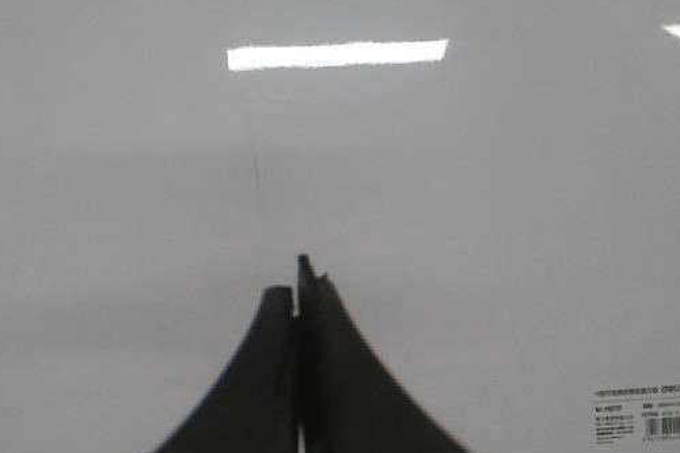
Q: For alignment with the printed label at pixel column 658, row 414, how much vertical motion in the tool frame does the gripper need, in m? No need to be exact. Answer skip if you can't see it.
A: Target offset 0.16m down.
